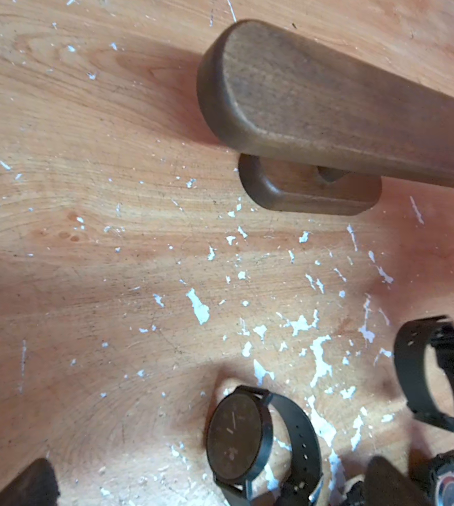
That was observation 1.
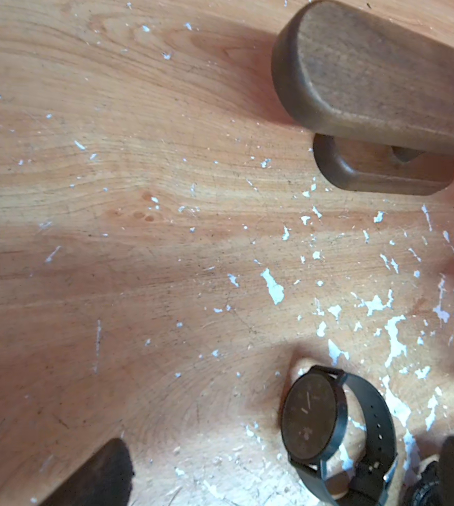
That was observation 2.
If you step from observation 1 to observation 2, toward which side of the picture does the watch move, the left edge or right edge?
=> Right edge
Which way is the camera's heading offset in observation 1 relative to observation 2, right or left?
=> Right
